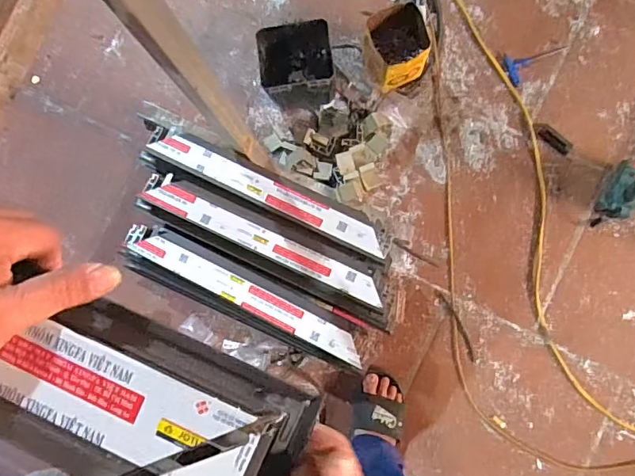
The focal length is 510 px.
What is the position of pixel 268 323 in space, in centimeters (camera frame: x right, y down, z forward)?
(-9.8, 17.0, 101.9)

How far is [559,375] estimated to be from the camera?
3.607ft

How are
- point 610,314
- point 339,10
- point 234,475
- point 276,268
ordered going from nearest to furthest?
point 234,475, point 276,268, point 610,314, point 339,10

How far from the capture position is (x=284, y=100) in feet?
3.990

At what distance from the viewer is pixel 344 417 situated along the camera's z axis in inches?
44.56

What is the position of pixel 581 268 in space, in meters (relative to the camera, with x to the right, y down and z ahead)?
(0.580, 0.066, 1.117)

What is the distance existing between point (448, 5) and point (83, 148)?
970 millimetres

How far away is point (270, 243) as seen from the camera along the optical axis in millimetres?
984

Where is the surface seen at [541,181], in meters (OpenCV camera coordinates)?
(0.504, -0.127, 1.138)

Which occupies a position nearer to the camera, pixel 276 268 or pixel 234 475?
pixel 234 475

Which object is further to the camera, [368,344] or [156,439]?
[368,344]

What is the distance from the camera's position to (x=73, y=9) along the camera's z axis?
1.255m

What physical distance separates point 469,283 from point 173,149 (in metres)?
0.699

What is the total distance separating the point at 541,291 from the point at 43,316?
1055mm

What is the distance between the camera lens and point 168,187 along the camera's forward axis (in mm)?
1012

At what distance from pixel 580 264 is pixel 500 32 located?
0.564 meters

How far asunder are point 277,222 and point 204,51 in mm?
540

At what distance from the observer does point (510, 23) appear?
1178mm

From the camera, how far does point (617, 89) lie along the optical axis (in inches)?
45.29

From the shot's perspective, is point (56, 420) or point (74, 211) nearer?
point (56, 420)

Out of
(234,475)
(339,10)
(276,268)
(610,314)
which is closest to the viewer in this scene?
(234,475)

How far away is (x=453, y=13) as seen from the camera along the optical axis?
1198 mm

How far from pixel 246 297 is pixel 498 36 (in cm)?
83.3
